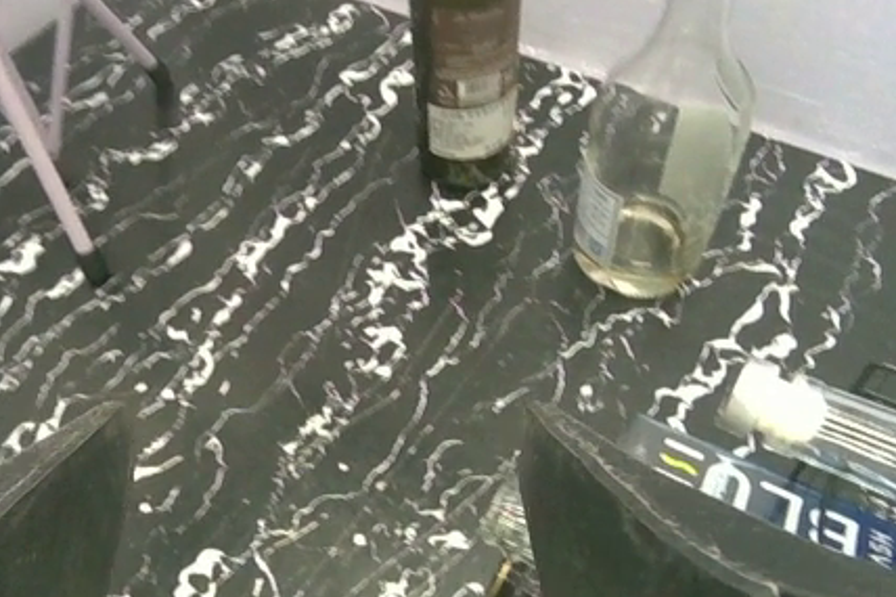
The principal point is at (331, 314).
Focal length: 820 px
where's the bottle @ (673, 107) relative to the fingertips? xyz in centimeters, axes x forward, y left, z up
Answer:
(30.1, -19.0, 13.3)
